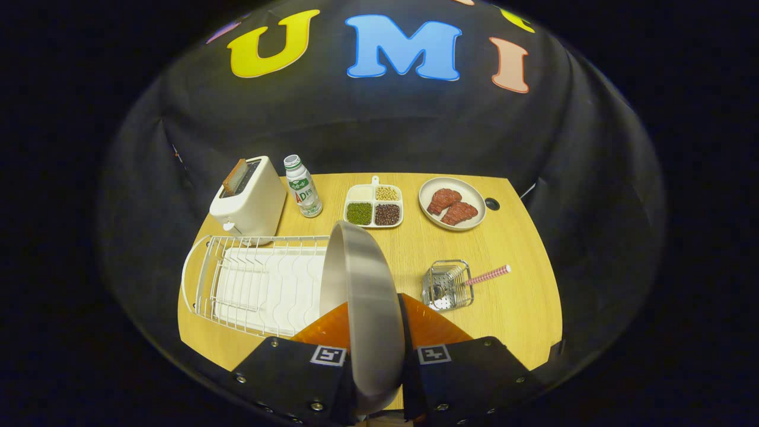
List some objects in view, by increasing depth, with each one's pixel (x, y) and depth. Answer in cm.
- white dish rack: [261, 286], 36.2 cm
- wire fry basket: [445, 287], 36.6 cm
- white toaster: [254, 207], 36.6 cm
- white green bottle: [299, 180], 39.7 cm
- brown meat piece: [458, 212], 50.1 cm
- brown meat piece: [443, 198], 53.2 cm
- white divided tray: [361, 193], 55.2 cm
- white round plate: [471, 196], 55.3 cm

